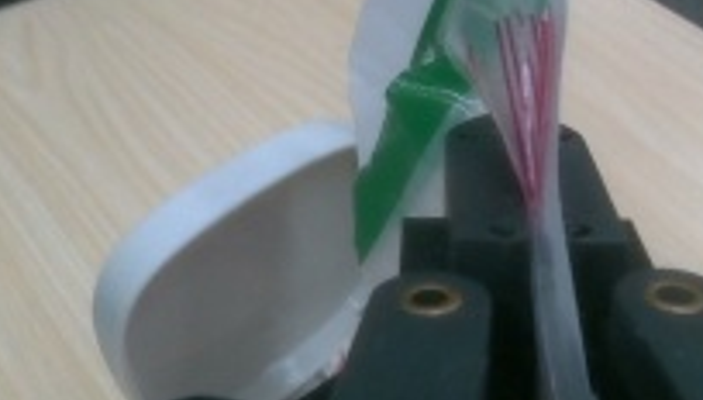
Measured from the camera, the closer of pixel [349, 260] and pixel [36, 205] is pixel [349, 260].
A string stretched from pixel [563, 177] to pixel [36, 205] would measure 34 centimeters.
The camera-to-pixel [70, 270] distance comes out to 36 centimeters.
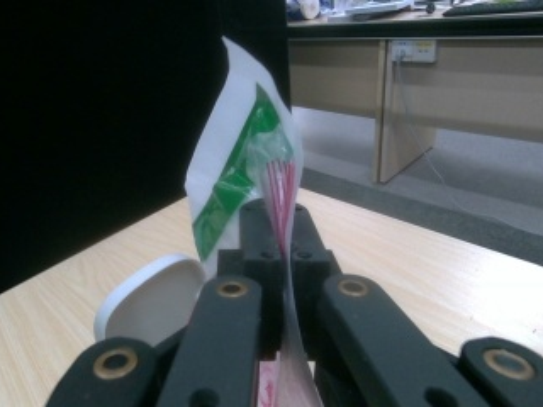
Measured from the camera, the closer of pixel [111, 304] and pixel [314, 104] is pixel [111, 304].
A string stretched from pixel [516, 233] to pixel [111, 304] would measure 167 centimeters.
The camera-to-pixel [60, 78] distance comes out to 74 centimeters.
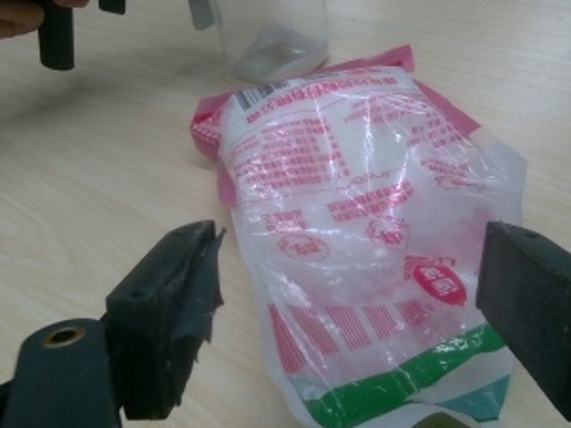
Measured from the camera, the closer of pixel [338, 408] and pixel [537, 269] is pixel [537, 269].
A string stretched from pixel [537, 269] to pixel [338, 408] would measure 6 centimeters.
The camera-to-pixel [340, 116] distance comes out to 20 centimeters.
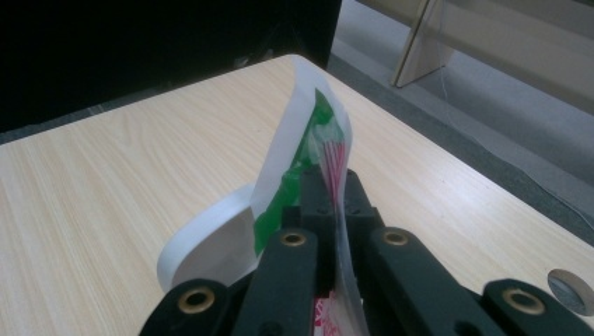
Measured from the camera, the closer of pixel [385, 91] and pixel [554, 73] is pixel [554, 73].
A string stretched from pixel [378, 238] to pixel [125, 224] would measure 32 centimeters.
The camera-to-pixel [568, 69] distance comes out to 122 centimeters.
